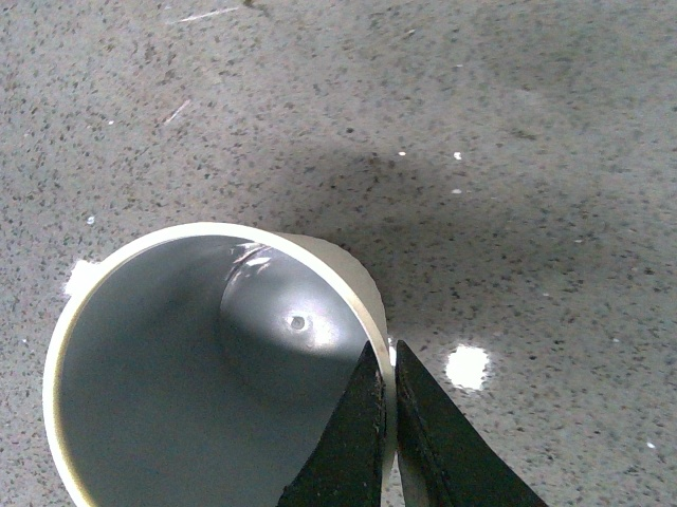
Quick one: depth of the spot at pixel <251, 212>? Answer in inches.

8

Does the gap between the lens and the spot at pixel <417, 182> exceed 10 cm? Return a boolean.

true

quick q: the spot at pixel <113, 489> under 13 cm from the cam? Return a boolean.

true

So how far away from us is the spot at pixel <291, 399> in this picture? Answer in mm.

166

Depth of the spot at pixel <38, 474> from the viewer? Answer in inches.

9

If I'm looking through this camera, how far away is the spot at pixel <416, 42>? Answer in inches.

7

